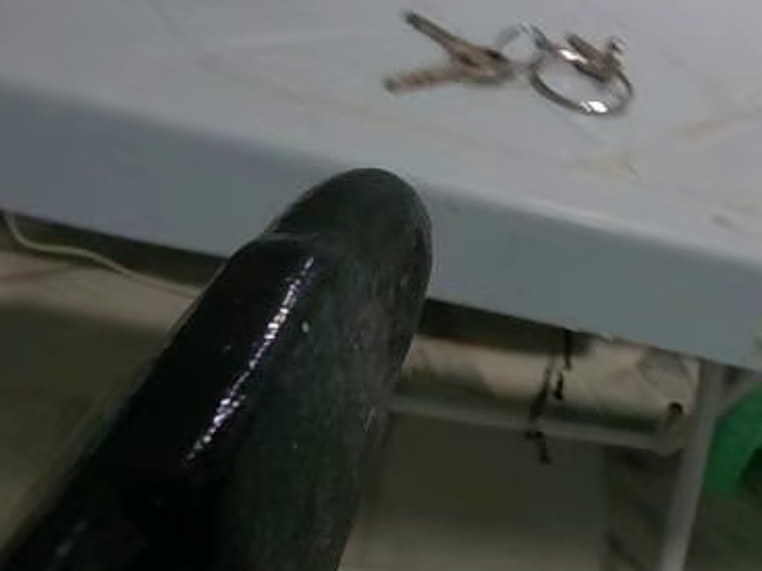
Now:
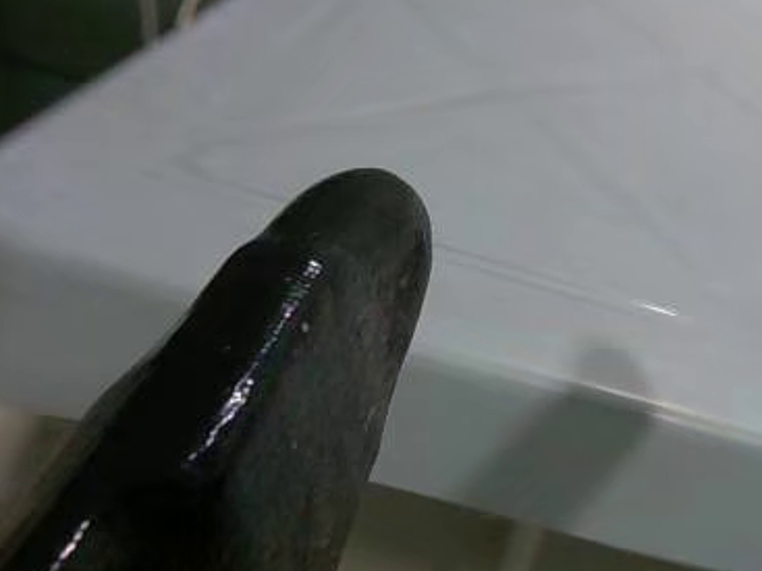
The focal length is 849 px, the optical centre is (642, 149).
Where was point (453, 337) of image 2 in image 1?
out of view
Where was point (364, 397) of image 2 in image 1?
on the gripper
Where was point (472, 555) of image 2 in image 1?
hidden
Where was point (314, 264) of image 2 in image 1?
on the gripper
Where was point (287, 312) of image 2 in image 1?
on the gripper
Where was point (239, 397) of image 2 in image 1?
on the gripper
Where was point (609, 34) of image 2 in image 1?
out of view
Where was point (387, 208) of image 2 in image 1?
on the gripper
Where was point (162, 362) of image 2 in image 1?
on the gripper
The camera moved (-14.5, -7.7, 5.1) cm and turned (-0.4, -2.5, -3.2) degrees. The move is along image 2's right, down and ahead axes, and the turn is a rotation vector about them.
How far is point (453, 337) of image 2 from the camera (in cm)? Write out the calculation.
Match in image 1: out of view, so can't triangulate
Depth ≈ 17.5 cm
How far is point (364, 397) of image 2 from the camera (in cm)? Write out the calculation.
Match in image 1: it moves with the camera, so can't triangulate
Depth ≈ 8.4 cm
